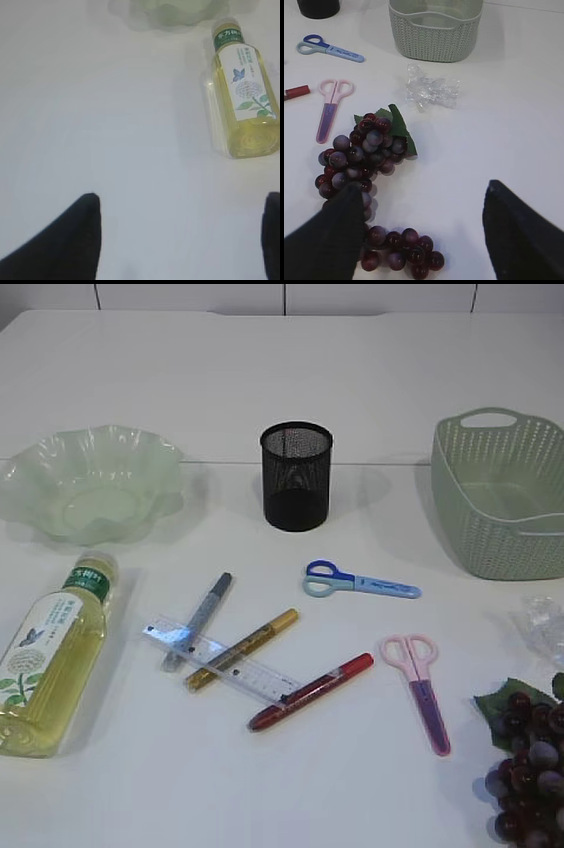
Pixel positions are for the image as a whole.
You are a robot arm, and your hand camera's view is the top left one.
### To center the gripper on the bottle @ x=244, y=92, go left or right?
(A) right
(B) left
(A) right

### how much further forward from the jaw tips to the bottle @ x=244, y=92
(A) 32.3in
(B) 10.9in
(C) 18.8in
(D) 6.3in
(B) 10.9in

